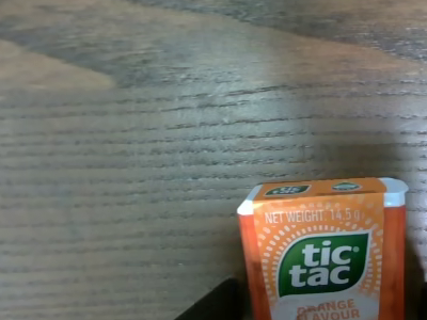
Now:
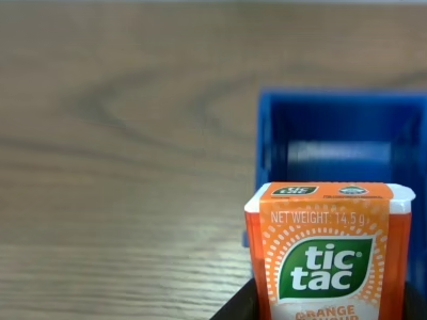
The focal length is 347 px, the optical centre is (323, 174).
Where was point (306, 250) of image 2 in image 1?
moved
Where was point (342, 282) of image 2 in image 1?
moved
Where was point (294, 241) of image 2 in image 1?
moved
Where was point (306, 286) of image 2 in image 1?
moved
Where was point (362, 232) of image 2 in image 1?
moved
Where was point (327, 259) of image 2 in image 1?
moved
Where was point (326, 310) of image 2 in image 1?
moved
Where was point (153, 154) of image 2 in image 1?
out of view
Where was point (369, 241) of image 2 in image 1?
moved
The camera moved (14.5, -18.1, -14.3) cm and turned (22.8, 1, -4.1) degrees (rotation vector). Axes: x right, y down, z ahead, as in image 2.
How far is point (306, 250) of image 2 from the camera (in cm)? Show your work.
Same point in image 1: it moved, so can't triangulate
Depth by eye ~ 7.4 cm
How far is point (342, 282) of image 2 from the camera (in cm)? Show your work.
Same point in image 1: it moved, so can't triangulate
Depth by eye ~ 7.5 cm
